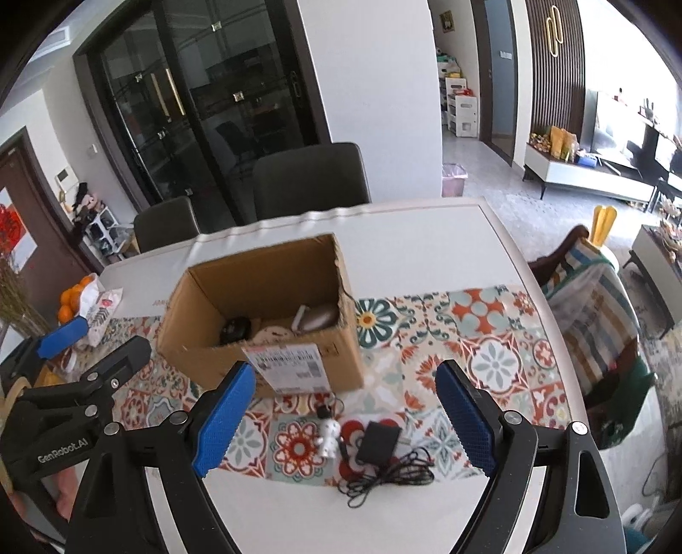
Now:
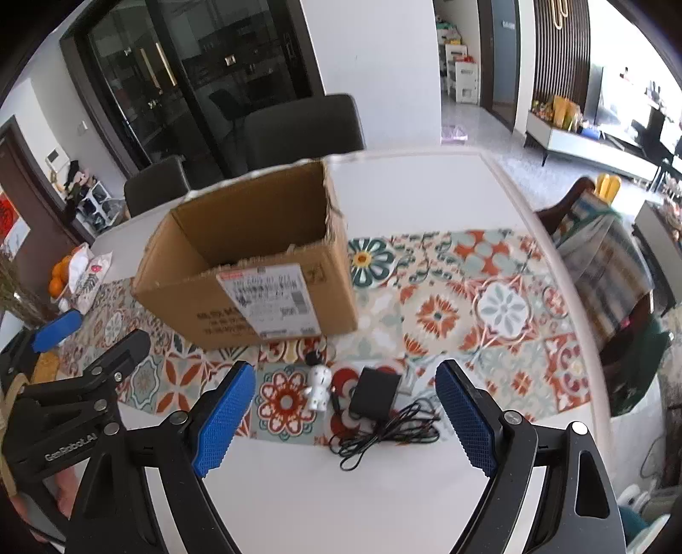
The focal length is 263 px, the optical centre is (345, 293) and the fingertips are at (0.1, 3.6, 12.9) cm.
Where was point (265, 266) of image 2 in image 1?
[286, 344]
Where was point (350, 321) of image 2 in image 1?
[357, 380]
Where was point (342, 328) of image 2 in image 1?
[350, 386]
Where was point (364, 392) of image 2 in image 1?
[369, 441]
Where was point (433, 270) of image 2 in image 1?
[432, 331]
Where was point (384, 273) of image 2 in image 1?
[387, 334]
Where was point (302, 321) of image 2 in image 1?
[315, 381]
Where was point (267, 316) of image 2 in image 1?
[284, 378]
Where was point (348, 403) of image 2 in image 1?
[355, 451]
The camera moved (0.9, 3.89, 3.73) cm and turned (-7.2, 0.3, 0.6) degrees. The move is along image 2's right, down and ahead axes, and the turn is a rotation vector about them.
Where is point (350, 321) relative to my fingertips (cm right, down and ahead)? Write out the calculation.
In image 1: (357, 380)
Lens distortion: too large to triangulate
Estimated depth ~ 29.2 cm
Right of the camera = (x - centre x) * depth / focal length = (350 - 345) * 29.2 / 263 = 0.6 cm
Down from the camera = (y - centre y) * depth / focal length = (321 - 293) * 29.2 / 263 = 3.1 cm
From the fingertips = (right, down, depth) - fingertips = (0.6, 3.1, 29.2) - (0.1, 3.6, 12.9) = (0.5, -0.5, 16.3) cm
Between the fingers? no
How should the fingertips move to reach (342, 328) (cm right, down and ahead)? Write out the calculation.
In image 1: (350, 386)
Lens distortion: too large to triangulate
Estimated depth ~ 30.3 cm
Right of the camera ~ -0.2 cm
Down from the camera ~ 4.1 cm
From the fingertips = (right, down, depth) - fingertips = (-0.2, 4.1, 30.3) - (0.1, 3.6, 12.9) = (-0.3, 0.5, 17.4) cm
Between the fingers? no
